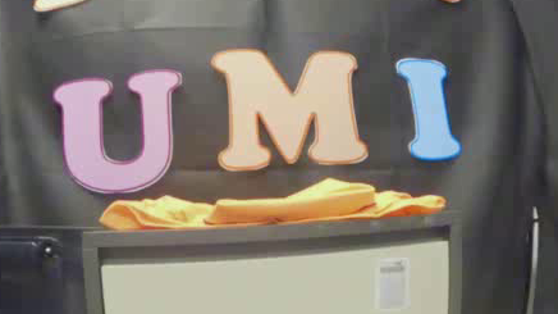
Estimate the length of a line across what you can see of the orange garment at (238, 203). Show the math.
Actual size: about 33.6 cm
Endpoints: (105, 211), (409, 195)
Size in pixels = sqrt((409 - 105)^2 + (211 - 195)^2) = 304 px
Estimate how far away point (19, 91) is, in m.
0.864
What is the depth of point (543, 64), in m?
0.951
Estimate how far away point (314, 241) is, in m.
0.373
